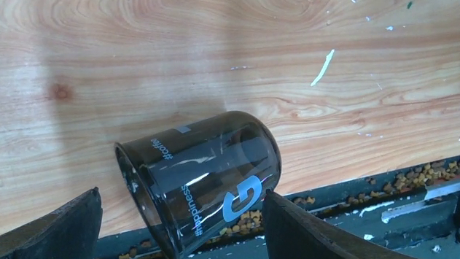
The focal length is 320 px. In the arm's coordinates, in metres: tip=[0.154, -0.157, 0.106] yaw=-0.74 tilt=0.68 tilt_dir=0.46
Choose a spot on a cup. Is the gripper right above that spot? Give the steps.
Cup: at (200, 170)
Going straight down, the gripper lands at: (171, 184)
Error right in the picture ≈ 0.019 m
Error up in the picture ≈ 0.005 m
Picture right, in the arm's axes = (cos(yaw), sin(yaw)) = (cos(-0.74), sin(-0.74)) = (0.738, -0.674)
Picture up, in the arm's axes = (-sin(yaw), cos(yaw)) = (0.674, 0.738)
Move = error right · picture right + error up · picture up = 0.019 · (0.738, -0.674) + 0.005 · (0.674, 0.738) = (0.017, -0.009) m
Target = tip + move = (0.154, -0.157) + (0.017, -0.009) = (0.171, -0.166) m
Distance to move = √(0.017² + (-0.009)²) = 0.019 m
Lined up (within 0.02 m)? 0.019 < 0.02, so yes
